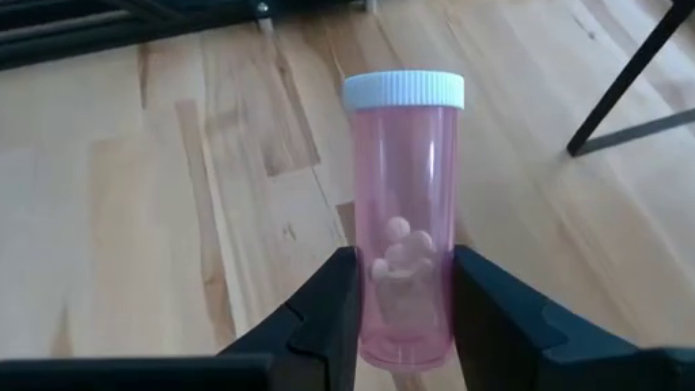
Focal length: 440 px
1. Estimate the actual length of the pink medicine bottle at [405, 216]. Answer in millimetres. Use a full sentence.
Judging from the image, the pink medicine bottle at [405, 216] is about 65 mm long.
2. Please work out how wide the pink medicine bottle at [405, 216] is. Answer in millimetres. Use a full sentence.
The breadth of the pink medicine bottle at [405, 216] is about 22 mm.
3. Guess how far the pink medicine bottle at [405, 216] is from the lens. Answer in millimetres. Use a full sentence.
The pink medicine bottle at [405, 216] is at a depth of 96 mm.
